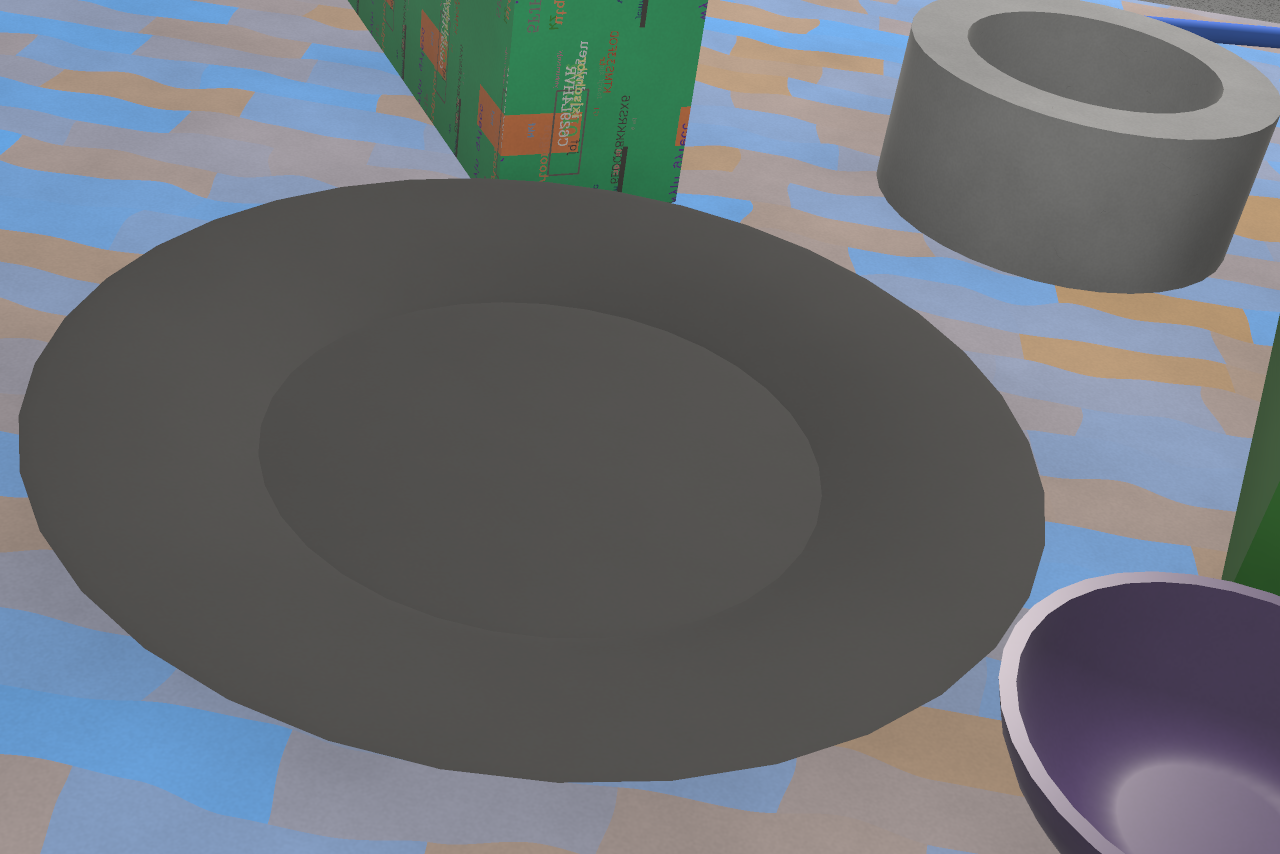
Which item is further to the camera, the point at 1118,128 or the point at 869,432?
the point at 1118,128

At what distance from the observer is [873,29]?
0.602 meters

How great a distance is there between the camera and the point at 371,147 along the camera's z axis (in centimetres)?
46.0

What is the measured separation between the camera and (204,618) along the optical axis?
271 mm

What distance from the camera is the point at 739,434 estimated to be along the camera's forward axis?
356 millimetres

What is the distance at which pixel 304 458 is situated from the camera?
327 millimetres

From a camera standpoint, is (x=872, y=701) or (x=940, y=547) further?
(x=940, y=547)

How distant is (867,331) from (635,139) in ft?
0.318

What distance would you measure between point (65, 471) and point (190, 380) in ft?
0.142

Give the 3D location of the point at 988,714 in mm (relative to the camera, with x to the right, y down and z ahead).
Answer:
(66, 54, 297)

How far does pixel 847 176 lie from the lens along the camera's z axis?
0.488 m

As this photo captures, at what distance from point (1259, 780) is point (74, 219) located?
1.009 ft

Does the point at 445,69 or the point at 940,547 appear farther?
the point at 445,69

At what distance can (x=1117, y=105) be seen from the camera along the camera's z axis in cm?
50.5

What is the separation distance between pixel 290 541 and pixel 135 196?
0.156m

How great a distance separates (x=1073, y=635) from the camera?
28.8 cm

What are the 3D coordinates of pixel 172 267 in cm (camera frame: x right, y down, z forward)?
(-10.8, -3.7, 36.3)

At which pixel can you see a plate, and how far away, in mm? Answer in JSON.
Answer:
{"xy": [531, 480], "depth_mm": 331}
